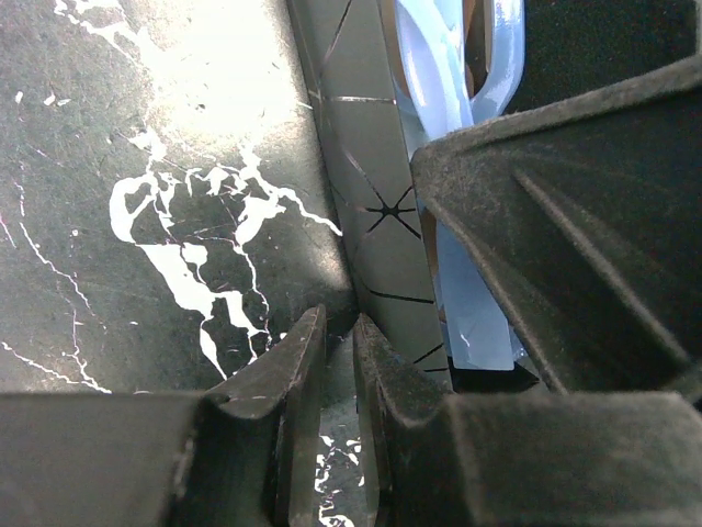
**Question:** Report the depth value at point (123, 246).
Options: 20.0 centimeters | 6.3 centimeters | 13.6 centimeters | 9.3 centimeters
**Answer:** 13.6 centimeters

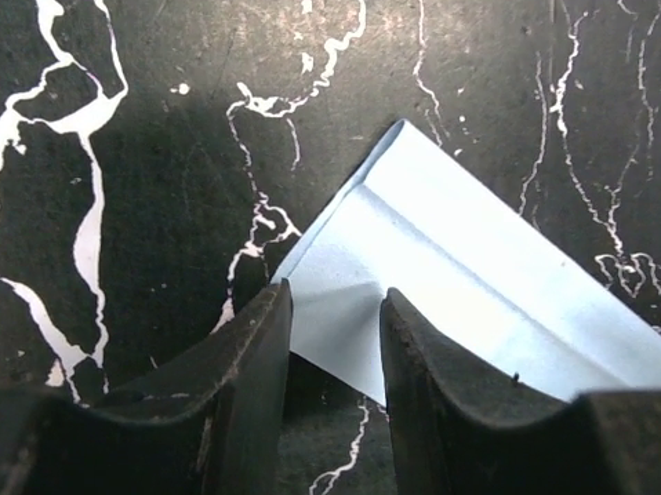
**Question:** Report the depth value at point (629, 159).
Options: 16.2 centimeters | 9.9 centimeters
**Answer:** 16.2 centimeters

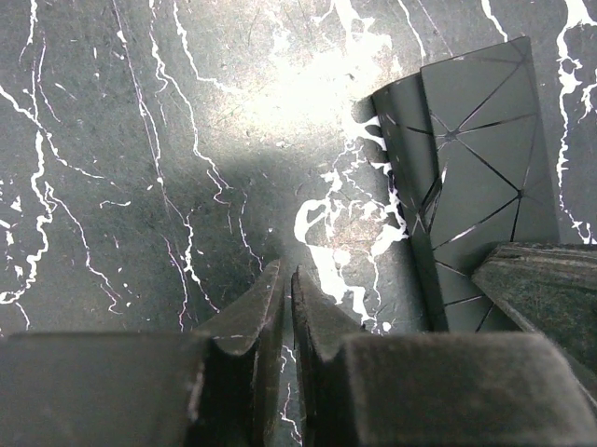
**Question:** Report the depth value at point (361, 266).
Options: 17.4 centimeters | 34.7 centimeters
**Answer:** 17.4 centimeters

